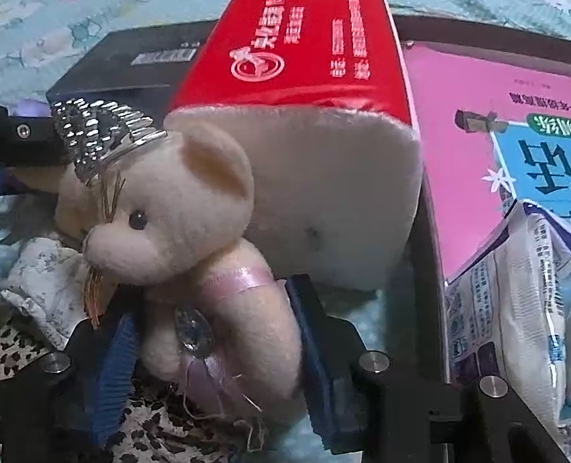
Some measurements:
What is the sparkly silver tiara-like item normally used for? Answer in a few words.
Decorating the head
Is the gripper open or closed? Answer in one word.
Open
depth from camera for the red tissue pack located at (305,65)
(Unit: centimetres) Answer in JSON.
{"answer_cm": 11.1}
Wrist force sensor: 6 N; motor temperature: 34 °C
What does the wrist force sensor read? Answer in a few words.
6 N
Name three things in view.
Teddy bear, red-and-white pack, dark box
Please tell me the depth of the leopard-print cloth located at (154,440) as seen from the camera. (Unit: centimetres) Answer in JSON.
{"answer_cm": 11.9}
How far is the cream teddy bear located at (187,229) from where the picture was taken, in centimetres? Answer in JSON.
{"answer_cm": 8.8}
